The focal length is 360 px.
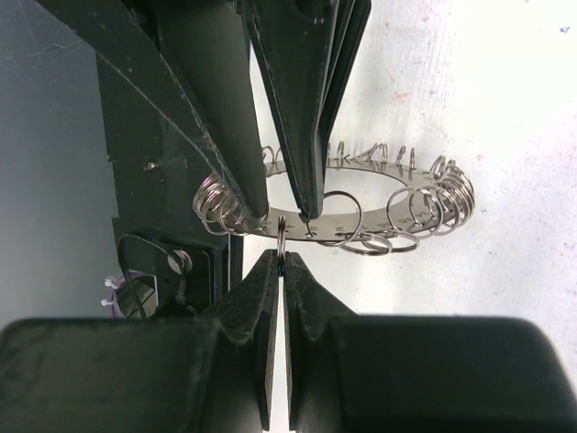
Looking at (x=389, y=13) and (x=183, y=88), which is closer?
(x=183, y=88)

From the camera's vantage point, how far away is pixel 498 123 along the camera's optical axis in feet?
0.864

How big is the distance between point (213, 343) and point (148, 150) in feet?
1.177

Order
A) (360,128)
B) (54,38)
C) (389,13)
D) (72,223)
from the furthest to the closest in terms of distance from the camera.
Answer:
(72,223) → (54,38) → (360,128) → (389,13)

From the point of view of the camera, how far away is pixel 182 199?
1.219 feet

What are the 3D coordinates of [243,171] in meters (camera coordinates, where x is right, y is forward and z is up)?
(-0.014, 0.116, 0.015)

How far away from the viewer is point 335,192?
1.029 ft

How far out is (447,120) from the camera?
0.895ft

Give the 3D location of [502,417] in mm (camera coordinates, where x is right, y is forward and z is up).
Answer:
(17, 29, -16)

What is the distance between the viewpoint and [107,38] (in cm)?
7.8

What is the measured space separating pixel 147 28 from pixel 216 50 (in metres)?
0.027

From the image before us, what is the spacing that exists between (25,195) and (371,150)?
420 mm

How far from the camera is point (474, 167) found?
279mm

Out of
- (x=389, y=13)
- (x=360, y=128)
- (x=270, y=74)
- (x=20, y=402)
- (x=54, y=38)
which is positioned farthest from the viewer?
(x=54, y=38)

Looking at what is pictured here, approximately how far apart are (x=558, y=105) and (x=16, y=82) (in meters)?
0.501

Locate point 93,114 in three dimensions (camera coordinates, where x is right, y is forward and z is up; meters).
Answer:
(-0.200, 0.366, 0.105)

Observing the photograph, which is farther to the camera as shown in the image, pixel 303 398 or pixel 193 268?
pixel 193 268

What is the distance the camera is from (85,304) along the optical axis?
1.572 ft

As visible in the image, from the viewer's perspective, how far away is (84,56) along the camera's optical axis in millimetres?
345

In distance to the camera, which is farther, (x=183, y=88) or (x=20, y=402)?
(x=183, y=88)

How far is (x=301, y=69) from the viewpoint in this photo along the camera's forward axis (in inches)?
3.22

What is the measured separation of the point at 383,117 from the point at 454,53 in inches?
2.56

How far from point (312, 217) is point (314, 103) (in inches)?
1.95
